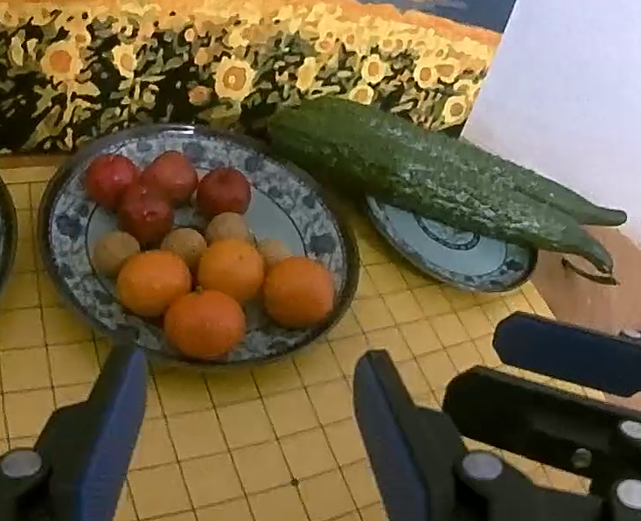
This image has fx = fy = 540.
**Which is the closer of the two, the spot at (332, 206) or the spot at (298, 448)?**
The spot at (298, 448) is the nearer one.

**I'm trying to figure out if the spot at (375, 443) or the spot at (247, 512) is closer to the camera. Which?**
The spot at (375, 443).

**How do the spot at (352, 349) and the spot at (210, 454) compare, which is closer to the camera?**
Closer: the spot at (210, 454)

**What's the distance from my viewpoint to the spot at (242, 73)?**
Maybe 0.329 meters.

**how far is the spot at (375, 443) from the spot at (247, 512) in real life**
The distance is about 0.136 meters.

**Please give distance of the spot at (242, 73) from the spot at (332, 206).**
About 0.104 meters.

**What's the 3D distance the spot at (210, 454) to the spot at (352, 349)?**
Roughly 0.100 meters.

